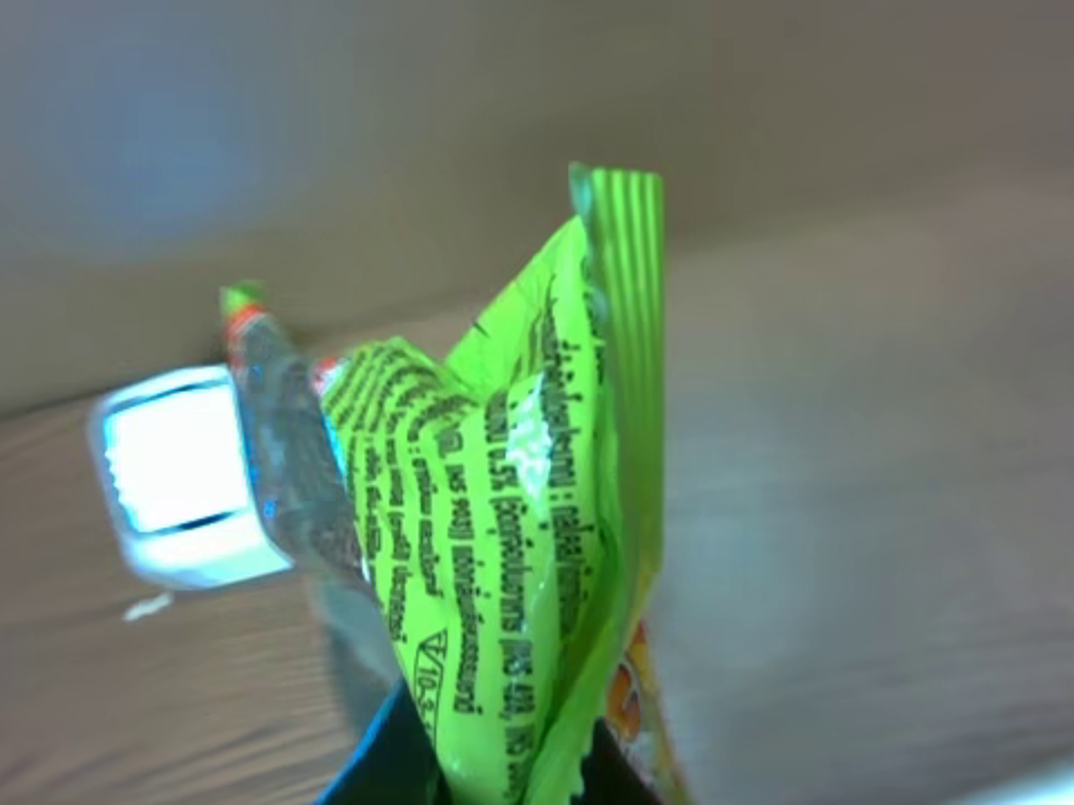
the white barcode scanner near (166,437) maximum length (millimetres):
141
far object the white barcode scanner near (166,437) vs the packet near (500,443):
white barcode scanner
